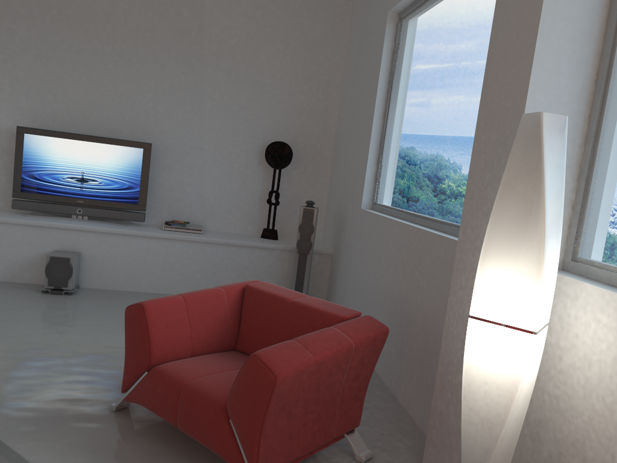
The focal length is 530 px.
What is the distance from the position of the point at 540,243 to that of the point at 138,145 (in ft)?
16.1

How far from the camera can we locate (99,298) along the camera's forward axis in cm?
522

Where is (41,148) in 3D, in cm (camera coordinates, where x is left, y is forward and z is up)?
(281, 563, 87)

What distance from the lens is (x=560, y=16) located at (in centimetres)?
218

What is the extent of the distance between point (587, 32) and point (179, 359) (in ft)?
8.26

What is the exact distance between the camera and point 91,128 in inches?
233

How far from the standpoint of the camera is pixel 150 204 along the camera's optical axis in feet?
20.1

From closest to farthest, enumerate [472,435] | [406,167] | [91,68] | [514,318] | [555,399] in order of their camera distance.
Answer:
[514,318], [472,435], [555,399], [406,167], [91,68]

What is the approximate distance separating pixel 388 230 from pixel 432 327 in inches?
44.9

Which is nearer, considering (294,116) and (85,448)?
(85,448)

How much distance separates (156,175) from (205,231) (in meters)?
0.85

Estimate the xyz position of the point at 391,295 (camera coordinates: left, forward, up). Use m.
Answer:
(-0.63, 4.03, -0.48)

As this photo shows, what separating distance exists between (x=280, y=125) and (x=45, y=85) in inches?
102

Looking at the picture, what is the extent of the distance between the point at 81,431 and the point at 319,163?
4300 mm

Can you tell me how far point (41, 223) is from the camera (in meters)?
5.34

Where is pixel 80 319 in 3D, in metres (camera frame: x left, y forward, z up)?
(1.94, 4.55, -0.75)

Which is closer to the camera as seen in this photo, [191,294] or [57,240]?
[191,294]

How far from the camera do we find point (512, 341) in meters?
1.81

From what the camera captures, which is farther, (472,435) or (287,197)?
(287,197)

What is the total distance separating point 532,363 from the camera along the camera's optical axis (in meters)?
1.83

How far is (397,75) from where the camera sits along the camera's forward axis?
4.80 m

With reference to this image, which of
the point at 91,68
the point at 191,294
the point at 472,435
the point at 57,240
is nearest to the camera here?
the point at 472,435

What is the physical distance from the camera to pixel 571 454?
202cm
